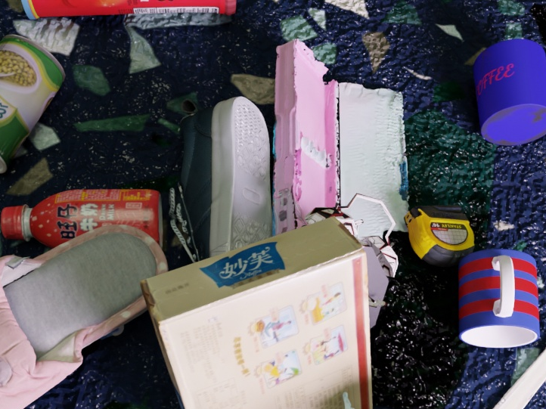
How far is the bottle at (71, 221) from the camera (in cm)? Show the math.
Endpoints: (0, 219), (162, 215)
Actual span ≈ 15.0 cm
Apparent span = √((162 − 0)² + (219 − 215)²) = 162 px
Focal length ≈ 690 px
Depth = focal length × actual span ÷ apparent span = 690 × 15.0 ÷ 162 = 63.9 cm
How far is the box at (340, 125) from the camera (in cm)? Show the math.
Endpoints: (295, 39), (295, 228)
Actual span ≈ 19.5 cm
Apparent span = 228 − 39 = 189 px
Depth = focal length × actual span ÷ apparent span = 690 × 19.5 ÷ 189 = 71.2 cm
